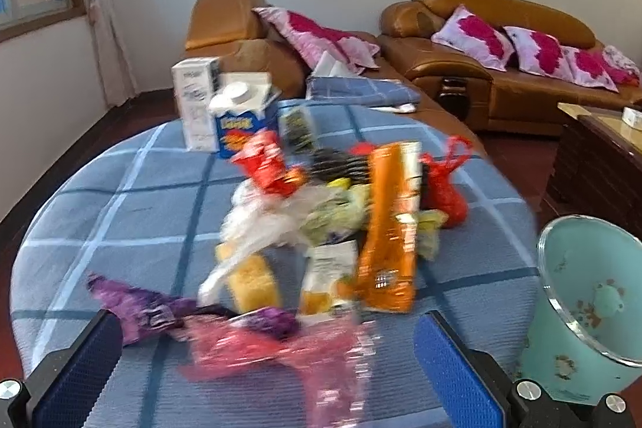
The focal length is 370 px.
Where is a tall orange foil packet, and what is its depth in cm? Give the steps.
Location: (388, 232)
Endpoints: (367, 224), (418, 228)
Size in the image = √((418 − 367)² + (228 − 224)²) = 51 px
Real size ≈ 4.0 cm
Distance from the camera = focal length × real size / size in the image = 370 × 4.0 / 51 = 29.0 cm
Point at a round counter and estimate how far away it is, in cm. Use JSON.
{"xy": [173, 238], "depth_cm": 36.2}
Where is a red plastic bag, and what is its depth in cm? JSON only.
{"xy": [444, 185], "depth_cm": 32.9}
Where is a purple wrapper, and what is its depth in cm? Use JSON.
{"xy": [143, 309], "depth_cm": 23.6}
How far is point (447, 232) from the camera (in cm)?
32.2
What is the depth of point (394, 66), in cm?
190.7
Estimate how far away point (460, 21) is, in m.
1.86
